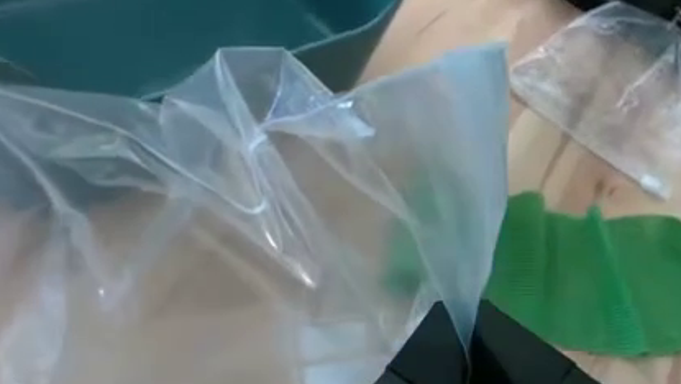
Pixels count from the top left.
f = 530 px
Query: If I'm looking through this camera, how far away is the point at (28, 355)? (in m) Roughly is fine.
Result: About 0.24 m
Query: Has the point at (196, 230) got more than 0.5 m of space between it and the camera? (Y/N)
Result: N
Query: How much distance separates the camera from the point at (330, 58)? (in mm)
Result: About 301 mm
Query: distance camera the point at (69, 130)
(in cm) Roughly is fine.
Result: About 28 cm
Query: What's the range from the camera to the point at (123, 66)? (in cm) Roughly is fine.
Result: About 35 cm
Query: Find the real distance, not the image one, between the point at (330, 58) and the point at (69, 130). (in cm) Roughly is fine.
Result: About 14 cm
